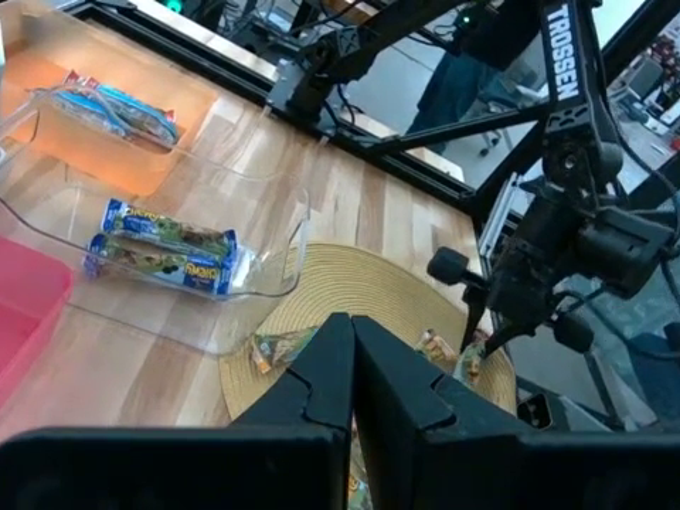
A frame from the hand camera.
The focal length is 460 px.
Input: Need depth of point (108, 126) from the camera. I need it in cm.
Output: approx. 48.2 cm
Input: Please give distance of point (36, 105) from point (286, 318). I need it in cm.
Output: approx. 34.4 cm
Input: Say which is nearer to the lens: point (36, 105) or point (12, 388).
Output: point (12, 388)
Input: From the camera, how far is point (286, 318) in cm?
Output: approx. 47.8 cm
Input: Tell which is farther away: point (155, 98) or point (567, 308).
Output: point (155, 98)
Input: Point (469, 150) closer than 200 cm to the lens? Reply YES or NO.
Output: NO
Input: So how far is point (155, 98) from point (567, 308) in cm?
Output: approx. 58.4 cm
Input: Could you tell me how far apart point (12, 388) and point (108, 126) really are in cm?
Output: approx. 29.3 cm
